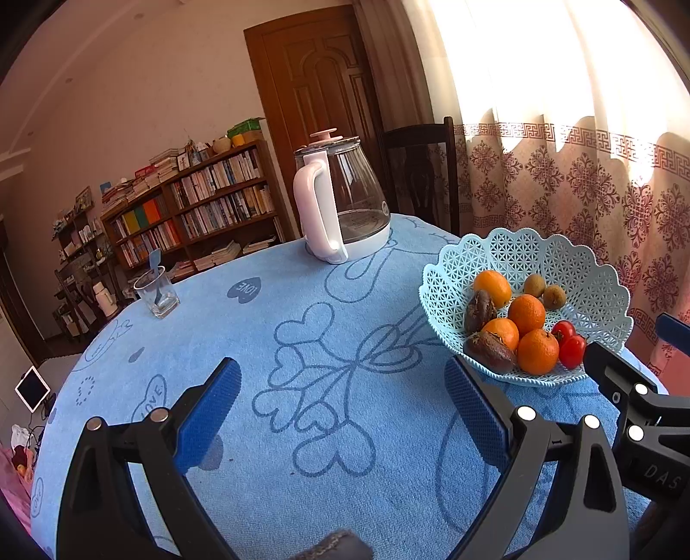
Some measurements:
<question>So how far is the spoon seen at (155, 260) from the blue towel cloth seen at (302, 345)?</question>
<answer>approx. 29.4 cm</answer>
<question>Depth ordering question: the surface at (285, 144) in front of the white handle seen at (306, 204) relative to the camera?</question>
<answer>no</answer>
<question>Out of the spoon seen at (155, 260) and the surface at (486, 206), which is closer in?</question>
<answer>the spoon seen at (155, 260)</answer>
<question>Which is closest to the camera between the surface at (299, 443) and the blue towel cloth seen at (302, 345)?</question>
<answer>the surface at (299, 443)</answer>
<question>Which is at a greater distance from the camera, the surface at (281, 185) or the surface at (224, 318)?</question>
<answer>the surface at (281, 185)</answer>
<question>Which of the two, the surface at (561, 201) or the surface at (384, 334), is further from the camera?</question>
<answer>the surface at (561, 201)</answer>
